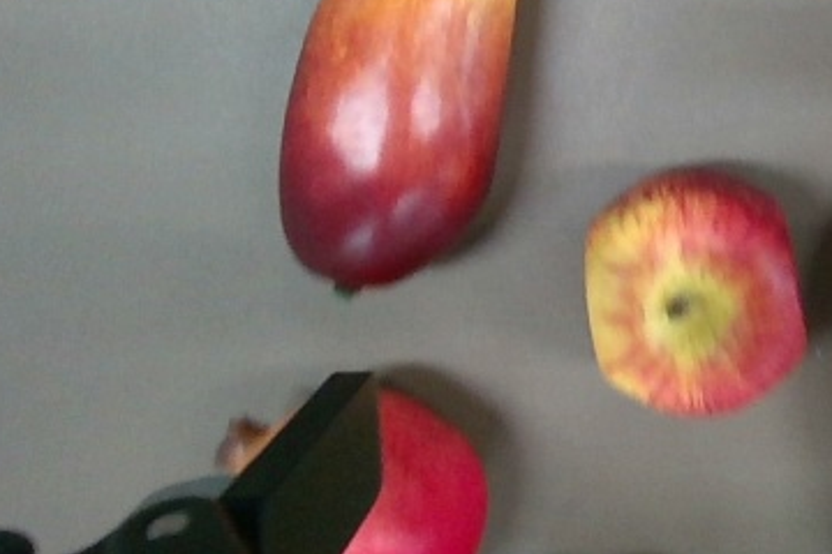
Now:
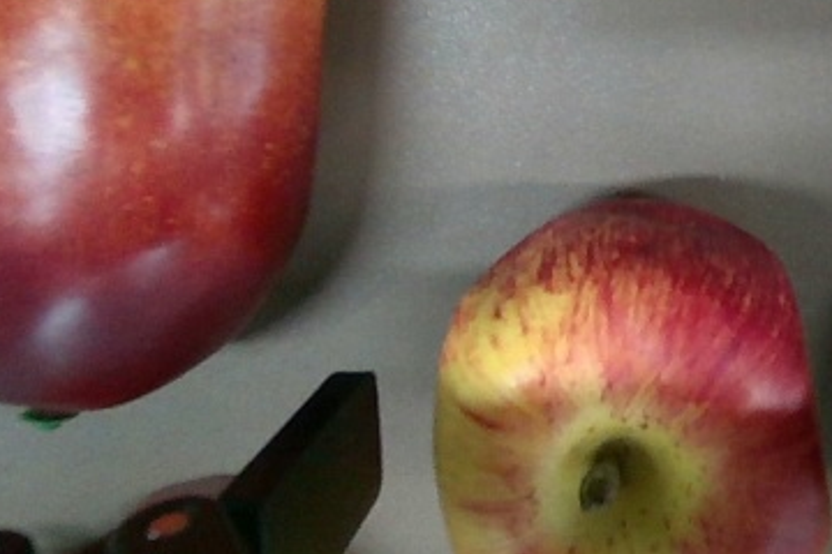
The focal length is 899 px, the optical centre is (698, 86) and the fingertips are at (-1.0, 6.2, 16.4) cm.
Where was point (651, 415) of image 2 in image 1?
[706, 269]
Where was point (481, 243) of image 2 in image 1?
[593, 199]
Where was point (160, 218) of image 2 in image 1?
[424, 172]
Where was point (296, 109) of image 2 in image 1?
[498, 112]
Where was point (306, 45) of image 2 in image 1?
[502, 75]
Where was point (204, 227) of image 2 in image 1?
[446, 179]
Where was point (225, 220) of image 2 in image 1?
[457, 175]
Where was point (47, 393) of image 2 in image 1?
[352, 272]
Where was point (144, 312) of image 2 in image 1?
[410, 227]
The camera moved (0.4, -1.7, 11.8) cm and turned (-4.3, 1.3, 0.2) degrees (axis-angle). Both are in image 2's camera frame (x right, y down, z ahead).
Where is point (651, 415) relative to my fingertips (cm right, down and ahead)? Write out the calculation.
Same point in image 1: (706, 269)
Lens distortion: small
With the camera's turn undone = (706, 269) rotated by (4.3, -1.3, -0.2) degrees = (686, 200)
Disparity in y = 200 - 415 = -215 px
Pixels from centre = 200 - 86 = 114 px
Depth = (focal length * move down - pixels from centre * move ahead) / disparity = (899 * (-1.7) - 114 * 11.8) / (-215) = (-1528.3 - 1345.2) / (-215) = -2873.5 / (-215) = 13.4 cm
Right of the camera = (x - centre x) * depth / focal length = (651 - 698) * 13.4 / 899 = -0.7 cm
Down from the camera = (y - centre y) * depth / focal length = (415 - 86) * 13.4 / 899 = 4.9 cm
Offset = (right, down, depth) - fingertips = (-0.7, 4.9, 13.4) - (-1.0, 6.2, 16.4) = (0.3, -1.3, -3.0) cm
Is that point where the fingertips would close? maybe
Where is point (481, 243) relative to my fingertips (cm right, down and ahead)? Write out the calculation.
Same point in image 1: (593, 199)
Lens distortion: small
With the camera's turn undone = (593, 199) rotated by (4.3, -1.3, -0.2) degrees = (573, 132)
Disparity in y = 132 - 243 = -111 px
Pixels from centre = 132 - 86 = 46 px
Depth = (focal length * move down - pixels from centre * move ahead) / disparity = (899 * (-1.7) - 46 * 11.8) / (-111) = (-1528.3 - 542.8) / (-111) = -2071.1 / (-111) = 18.7 cm
Right of the camera = (x - centre x) * depth / focal length = (481 - 698) * 18.7 / 899 = -4.5 cm
Down from the camera = (y - centre y) * depth / focal length = (243 - 86) * 18.7 / 899 = 3.3 cm
Offset = (right, down, depth) - fingertips = (-4.5, 3.3, 18.7) - (-1.0, 6.2, 16.4) = (-3.5, -2.9, 2.3) cm
Is that point where the fingertips would close? no
